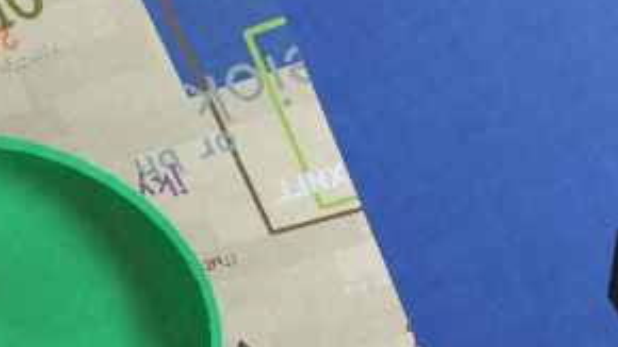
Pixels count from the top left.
Is the bowl at <52, 303> less than 60 cm out from the lens?

Yes

I want to know how far the point at <612, 226> is from the bowl at <52, 303>.

About 16.0 cm apart.

Judging by depth only, is the point at <491, 124> nearer to the viewer than the point at <224, 309>?

Yes

the depth at the point at <612, 226>?

Roughly 23.9 cm.

How far away does the point at <114, 154> sit from the point where this was shot?

Roughly 24.0 cm from the viewpoint.

distance camera the point at <209, 252>

Its depth is about 25.4 cm.

